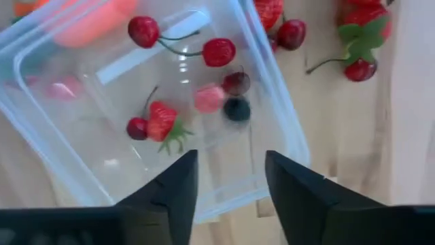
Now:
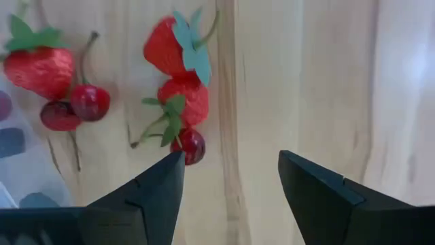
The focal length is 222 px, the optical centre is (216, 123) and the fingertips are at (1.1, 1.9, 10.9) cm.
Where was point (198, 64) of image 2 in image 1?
out of view
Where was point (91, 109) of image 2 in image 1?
[295, 40]
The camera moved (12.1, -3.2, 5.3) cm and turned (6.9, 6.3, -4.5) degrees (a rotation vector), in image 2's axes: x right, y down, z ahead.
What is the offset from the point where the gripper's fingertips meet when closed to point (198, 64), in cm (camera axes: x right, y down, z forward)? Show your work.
Same point in image 1: out of view, so can't triangulate
Estimated depth ≈ 12.6 cm
Right of the camera = (x − centre x) × depth / focal length = (198 − 216) × 12.6 / 222 = -1.0 cm
Down from the camera = (y − centre y) × depth / focal length = (64 − 123) × 12.6 / 222 = -3.3 cm
From the fingertips = (right, down, depth) − fingertips = (-1.0, -3.3, 12.6) − (1.1, 1.9, 10.9) = (-2.1, -5.2, 1.7) cm
If I closed now, would that point be between the fingertips? no
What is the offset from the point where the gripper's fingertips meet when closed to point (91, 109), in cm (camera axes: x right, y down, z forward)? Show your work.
Same point in image 1: (295, 40)
Lens distortion: small
Corrected for the turn = (295, 40) rotated by (-6.9, -6.3, 4.5) degrees = (271, 76)
Shift in x = 271 − 91 = 180 px
Pixels from centre = 271 − 216 = 55 px
Depth = (focal length × move right − pixels from centre × move ahead) / shift = (222 × 12.1 − 55 × 5.3) / 180 = (2686.2 − 291.5) / 180 = 2394.7 / 180 = 13.3 cm
Right of the camera = (x − centre x) × depth / focal length = (91 − 216) × 13.3 / 222 = -7.5 cm
Down from the camera = (y − centre y) × depth / focal length = (109 − 123) × 13.3 / 222 = -0.8 cm
From the fingertips = (right, down, depth) − fingertips = (-7.5, -0.8, 13.3) − (1.1, 1.9, 10.9) = (-8.6, -2.7, 2.4) cm
If I closed now, would that point be between the fingertips? no
